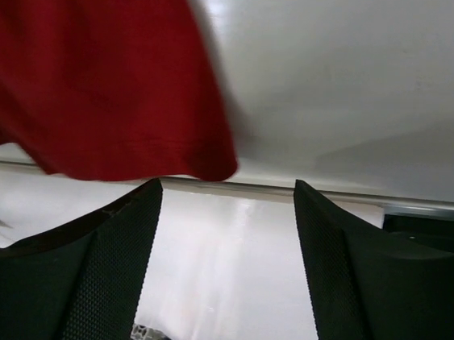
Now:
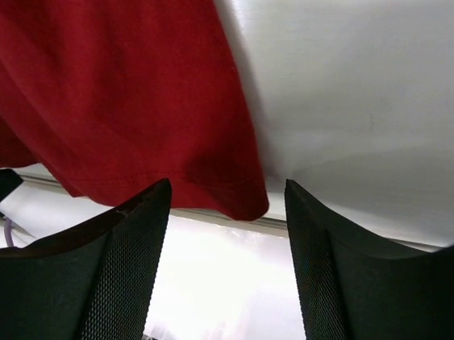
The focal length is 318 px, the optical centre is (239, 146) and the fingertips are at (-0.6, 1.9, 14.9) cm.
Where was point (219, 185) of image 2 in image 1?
[190, 148]
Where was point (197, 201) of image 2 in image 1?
[170, 167]
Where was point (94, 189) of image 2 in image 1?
[67, 163]
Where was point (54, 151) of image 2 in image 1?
[22, 125]
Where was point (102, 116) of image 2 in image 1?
[70, 83]
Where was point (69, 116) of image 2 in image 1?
[35, 84]
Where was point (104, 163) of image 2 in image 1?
[75, 135]
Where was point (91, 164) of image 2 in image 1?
[62, 137]
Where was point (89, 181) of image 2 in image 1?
[62, 155]
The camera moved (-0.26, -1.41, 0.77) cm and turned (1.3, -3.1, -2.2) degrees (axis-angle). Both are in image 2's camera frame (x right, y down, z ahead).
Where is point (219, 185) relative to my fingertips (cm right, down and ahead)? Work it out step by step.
Match in image 1: (190, 148)
Lens distortion: small
Corrected for the turn = (190, 148) rotated by (-1.3, 3.1, 2.2) degrees = (207, 154)
Parallax in y = 154 - 185 = -31 px
Pixels from centre = 154 - 146 = 8 px
Depth = (focal length × move down - pixels from centre × move ahead) / parallax = (318 × (-1.41) - 8 × 0.77) / (-31) = (-448.38 - 6.16) / (-31) = -454.54 / (-31) = 14.7 cm
Right of the camera = (x - centre x) × depth / focal length = (219 - 239) × 14.7 / 318 = -0.9 cm
Down from the camera = (y - centre y) × depth / focal length = (185 - 146) × 14.7 / 318 = 1.8 cm
From the fingertips = (right, down, depth) - fingertips = (-0.9, 1.8, 14.7) - (-0.6, 1.9, 14.9) = (-0.3, -0.1, -0.2) cm
Between the fingers? yes
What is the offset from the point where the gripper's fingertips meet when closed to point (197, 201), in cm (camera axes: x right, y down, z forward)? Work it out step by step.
Match in image 1: (170, 167)
Lens distortion: small
Corrected for the turn = (170, 167) rotated by (-1.3, 3.1, 2.2) degrees = (187, 172)
Parallax in y = 172 - 201 = -29 px
Pixels from centre = 172 - 146 = 26 px
Depth = (focal length × move down - pixels from centre × move ahead) / parallax = (318 × (-1.41) - 26 × 0.77) / (-29) = (-448.38 - 20.02) / (-29) = -468.4 / (-29) = 16.2 cm
Right of the camera = (x - centre x) × depth / focal length = (197 - 239) × 16.2 / 318 = -2.1 cm
Down from the camera = (y - centre y) × depth / focal length = (201 - 146) × 16.2 / 318 = 2.8 cm
From the fingertips = (right, down, depth) - fingertips = (-2.1, 2.8, 16.2) - (-0.6, 1.9, 14.9) = (-1.5, 0.9, 1.3) cm
Between the fingers? maybe
